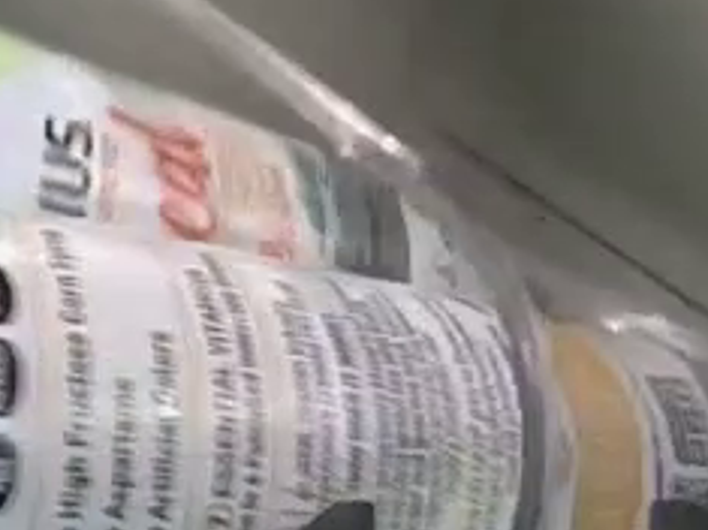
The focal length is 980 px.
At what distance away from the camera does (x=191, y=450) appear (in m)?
0.100

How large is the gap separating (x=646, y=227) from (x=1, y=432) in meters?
0.145

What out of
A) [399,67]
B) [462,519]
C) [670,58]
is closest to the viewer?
[462,519]

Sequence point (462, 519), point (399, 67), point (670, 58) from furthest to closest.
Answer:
point (399, 67) > point (670, 58) > point (462, 519)

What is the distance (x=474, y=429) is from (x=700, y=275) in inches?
3.44

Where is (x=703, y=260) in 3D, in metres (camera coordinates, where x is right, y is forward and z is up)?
(0.069, 0.190, 0.001)

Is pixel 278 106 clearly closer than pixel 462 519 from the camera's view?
No

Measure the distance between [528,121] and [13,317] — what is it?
0.154m

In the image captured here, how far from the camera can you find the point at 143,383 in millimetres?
100

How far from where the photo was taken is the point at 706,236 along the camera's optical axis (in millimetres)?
191

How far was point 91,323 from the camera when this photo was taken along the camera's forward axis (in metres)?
0.100

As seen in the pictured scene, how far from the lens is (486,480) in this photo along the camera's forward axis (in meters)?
0.123

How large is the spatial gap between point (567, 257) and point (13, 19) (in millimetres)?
291

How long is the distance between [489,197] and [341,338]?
0.393 ft

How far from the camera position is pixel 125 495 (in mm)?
96

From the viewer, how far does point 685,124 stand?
198 mm

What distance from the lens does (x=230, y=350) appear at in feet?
0.351

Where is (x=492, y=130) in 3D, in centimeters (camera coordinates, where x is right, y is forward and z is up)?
(3.3, 23.3, 3.1)

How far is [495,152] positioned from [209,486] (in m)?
0.147

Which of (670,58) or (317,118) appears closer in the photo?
(670,58)

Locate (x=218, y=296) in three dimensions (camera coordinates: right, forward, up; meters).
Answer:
(-0.015, 0.110, -0.004)

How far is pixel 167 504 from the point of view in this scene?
99mm

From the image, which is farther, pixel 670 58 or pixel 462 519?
pixel 670 58
